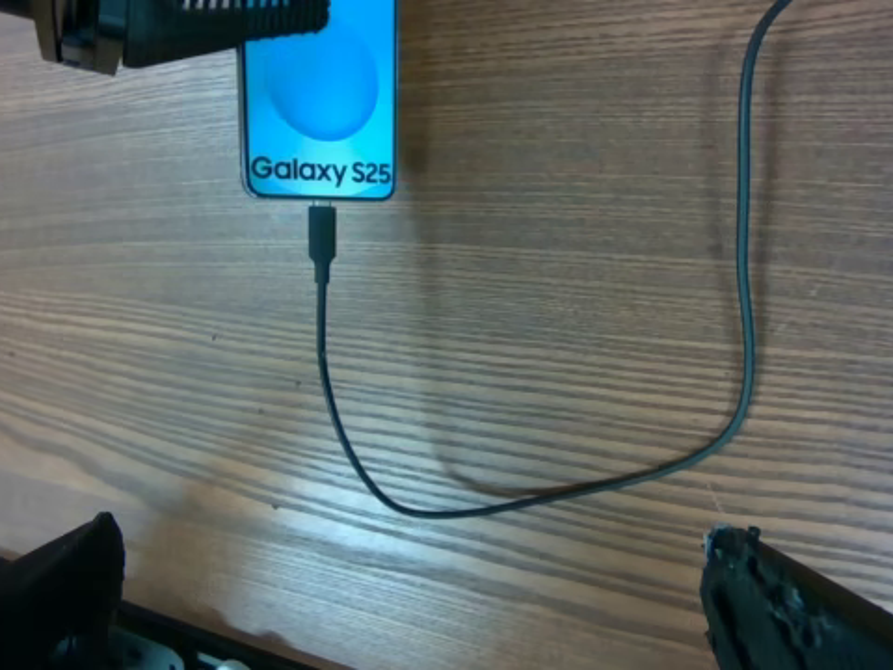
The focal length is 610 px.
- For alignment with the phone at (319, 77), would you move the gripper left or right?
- Left
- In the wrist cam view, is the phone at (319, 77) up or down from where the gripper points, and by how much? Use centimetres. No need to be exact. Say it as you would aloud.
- Up by six centimetres
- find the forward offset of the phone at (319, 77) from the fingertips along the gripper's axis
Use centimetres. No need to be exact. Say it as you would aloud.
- Twenty centimetres
